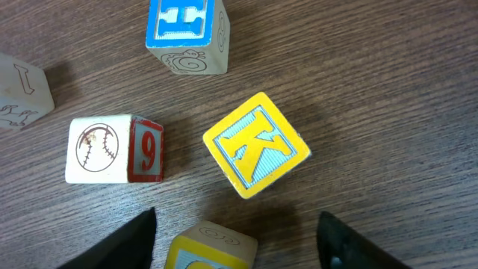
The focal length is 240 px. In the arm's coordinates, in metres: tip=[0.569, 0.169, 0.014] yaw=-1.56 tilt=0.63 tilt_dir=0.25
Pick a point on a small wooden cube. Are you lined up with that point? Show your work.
Small wooden cube: at (27, 104)
Where the gripper would land if lowered straight down: (244, 215)
Error right in the picture ≈ -0.117 m
Error up in the picture ≈ 0.056 m
Picture right, in the arm's axes = (cos(yaw), sin(yaw)) = (cos(-1.56), sin(-1.56)) = (0.011, -1.000)
Picture up, in the arm's axes = (-sin(yaw), cos(yaw)) = (1.000, 0.011)
Move = error right × picture right + error up × picture up = -0.117 × (0.011, -1.000) + 0.056 × (1.000, 0.011) = (0.055, 0.118) m
New position = tip + move = (0.569, 0.169) + (0.055, 0.118) = (0.624, 0.287) m
Distance to move = √(0.055² + 0.118²) = 0.130 m
Lined up (within 0.02 m)? 0.130 ≥ 0.02, so no
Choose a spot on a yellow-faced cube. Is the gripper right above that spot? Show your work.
Yellow-faced cube: at (258, 148)
Where the gripper would land if lowered straight down: (244, 215)
Error right in the picture ≈ 0.010 m
Error up in the picture ≈ 0.028 m
Picture right, in the arm's axes = (cos(yaw), sin(yaw)) = (cos(-1.56), sin(-1.56)) = (0.011, -1.000)
Picture up, in the arm's axes = (-sin(yaw), cos(yaw)) = (1.000, 0.011)
Move = error right × picture right + error up × picture up = 0.010 × (0.011, -1.000) + 0.028 × (1.000, 0.011) = (0.028, -0.010) m
New position = tip + move = (0.569, 0.169) + (0.028, -0.010) = (0.597, 0.159) m
Distance to move = √(0.028² + (-0.010)²) = 0.030 m
Lined up (within 0.02 m)? 0.030 ≥ 0.02, so no
